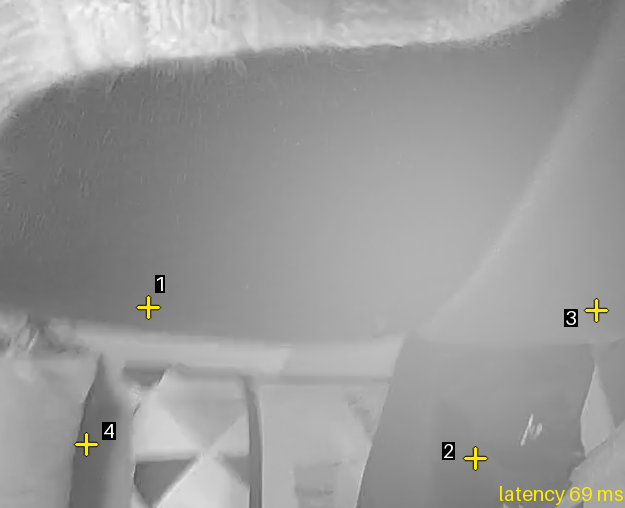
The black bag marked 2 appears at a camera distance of 537 millimetres.
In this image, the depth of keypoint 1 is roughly 217 millimetres.
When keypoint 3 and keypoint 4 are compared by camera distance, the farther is keypoint 4.
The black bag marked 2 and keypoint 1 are 429 millimetres apart.
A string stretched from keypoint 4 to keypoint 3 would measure 575 millimetres.
